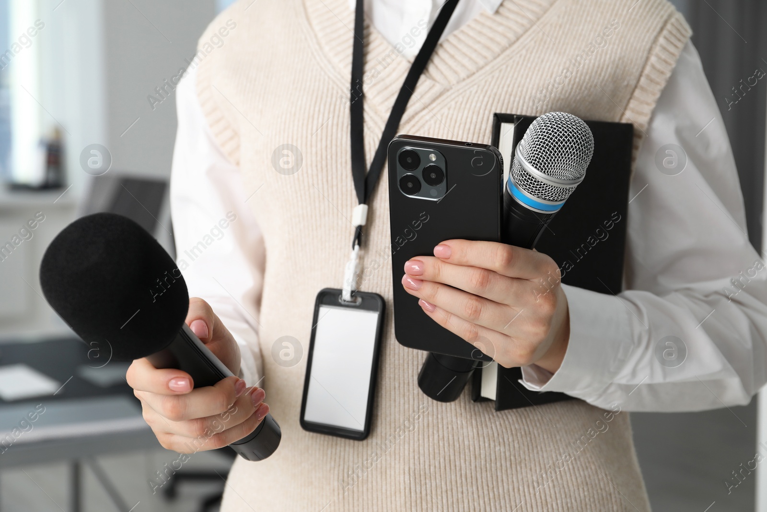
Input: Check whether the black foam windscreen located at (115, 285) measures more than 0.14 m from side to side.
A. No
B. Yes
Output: A
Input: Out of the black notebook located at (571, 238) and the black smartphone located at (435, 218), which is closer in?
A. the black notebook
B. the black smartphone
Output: B
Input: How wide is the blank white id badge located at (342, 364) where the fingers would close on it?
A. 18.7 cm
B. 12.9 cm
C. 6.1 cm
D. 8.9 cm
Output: C
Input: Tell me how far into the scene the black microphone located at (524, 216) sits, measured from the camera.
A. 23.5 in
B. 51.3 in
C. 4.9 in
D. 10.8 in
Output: A
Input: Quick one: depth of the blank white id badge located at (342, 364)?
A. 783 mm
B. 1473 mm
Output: A
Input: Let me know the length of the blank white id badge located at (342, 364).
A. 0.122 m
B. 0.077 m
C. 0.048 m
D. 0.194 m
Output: A
